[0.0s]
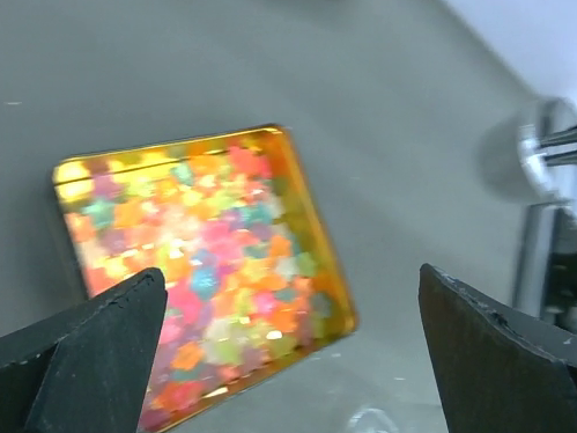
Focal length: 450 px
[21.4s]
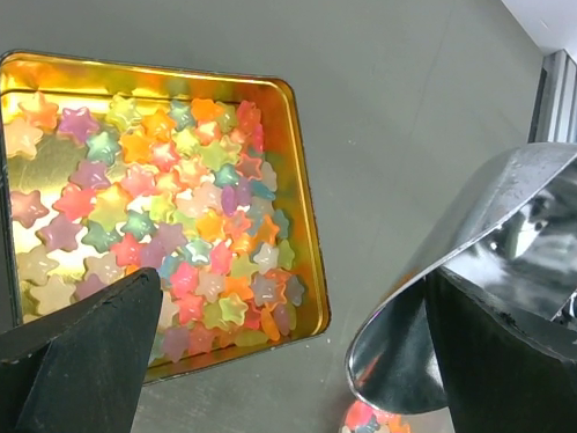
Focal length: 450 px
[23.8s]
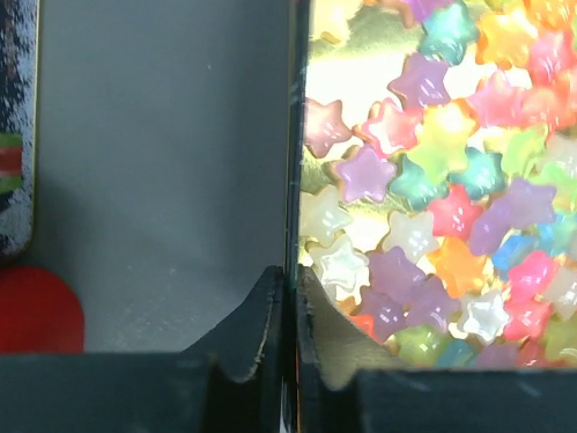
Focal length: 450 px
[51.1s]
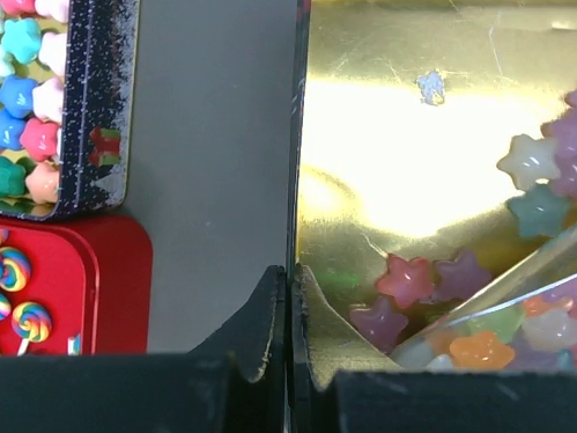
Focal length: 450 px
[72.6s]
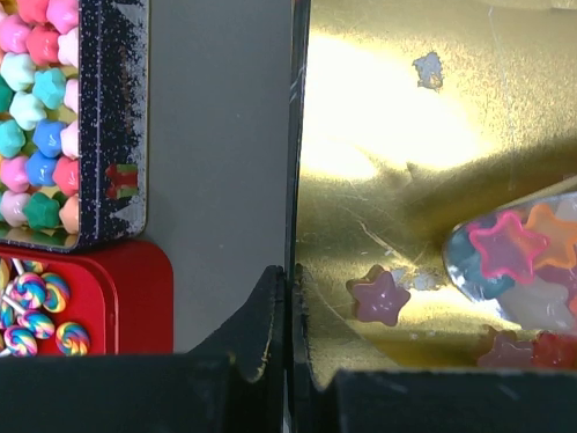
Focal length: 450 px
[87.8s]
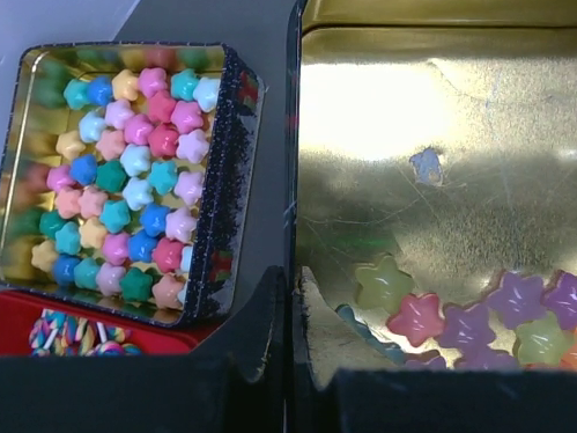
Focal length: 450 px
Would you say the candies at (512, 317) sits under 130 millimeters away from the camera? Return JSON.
{"result": false}
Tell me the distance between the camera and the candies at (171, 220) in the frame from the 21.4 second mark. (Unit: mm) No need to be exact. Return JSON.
{"result_mm": 285}
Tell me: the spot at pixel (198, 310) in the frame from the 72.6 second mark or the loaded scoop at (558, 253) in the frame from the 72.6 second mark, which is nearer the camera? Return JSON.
{"result": "loaded scoop at (558, 253) in the frame from the 72.6 second mark"}
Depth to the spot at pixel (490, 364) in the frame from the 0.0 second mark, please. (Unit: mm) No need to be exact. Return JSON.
{"result_mm": 92}
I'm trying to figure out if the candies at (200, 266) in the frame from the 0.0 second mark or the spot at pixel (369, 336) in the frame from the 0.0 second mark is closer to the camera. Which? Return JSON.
{"result": "candies at (200, 266) in the frame from the 0.0 second mark"}
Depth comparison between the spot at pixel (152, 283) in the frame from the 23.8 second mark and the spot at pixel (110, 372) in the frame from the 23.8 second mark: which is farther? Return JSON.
{"result": "spot at pixel (152, 283) in the frame from the 23.8 second mark"}
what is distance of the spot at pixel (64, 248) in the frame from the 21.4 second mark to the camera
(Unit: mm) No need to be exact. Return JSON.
{"result_mm": 248}
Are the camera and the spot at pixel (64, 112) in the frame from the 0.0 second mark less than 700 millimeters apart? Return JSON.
{"result": true}
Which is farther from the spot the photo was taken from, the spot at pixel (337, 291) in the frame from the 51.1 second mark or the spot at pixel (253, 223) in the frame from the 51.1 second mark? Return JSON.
{"result": "spot at pixel (253, 223) in the frame from the 51.1 second mark"}
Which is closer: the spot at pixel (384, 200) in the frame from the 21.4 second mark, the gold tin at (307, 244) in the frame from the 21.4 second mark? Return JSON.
{"result": "gold tin at (307, 244) in the frame from the 21.4 second mark"}
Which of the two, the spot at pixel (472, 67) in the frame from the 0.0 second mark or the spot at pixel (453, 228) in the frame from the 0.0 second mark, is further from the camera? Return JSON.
{"result": "spot at pixel (472, 67) in the frame from the 0.0 second mark"}
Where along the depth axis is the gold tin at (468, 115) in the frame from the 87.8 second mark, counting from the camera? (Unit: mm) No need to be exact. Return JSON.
{"result_mm": 173}
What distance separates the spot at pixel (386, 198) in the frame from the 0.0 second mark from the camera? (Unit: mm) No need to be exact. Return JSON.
{"result_mm": 461}
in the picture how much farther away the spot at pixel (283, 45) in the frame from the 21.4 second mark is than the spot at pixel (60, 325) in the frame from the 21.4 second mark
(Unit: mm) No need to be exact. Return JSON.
{"result_mm": 279}
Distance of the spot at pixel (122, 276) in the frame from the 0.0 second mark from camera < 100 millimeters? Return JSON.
{"result": false}
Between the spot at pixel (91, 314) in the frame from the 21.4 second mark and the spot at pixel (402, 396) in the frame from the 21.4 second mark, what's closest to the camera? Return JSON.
{"result": "spot at pixel (91, 314) in the frame from the 21.4 second mark"}
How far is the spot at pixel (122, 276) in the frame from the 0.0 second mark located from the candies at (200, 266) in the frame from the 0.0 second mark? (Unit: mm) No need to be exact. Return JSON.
{"result_mm": 54}
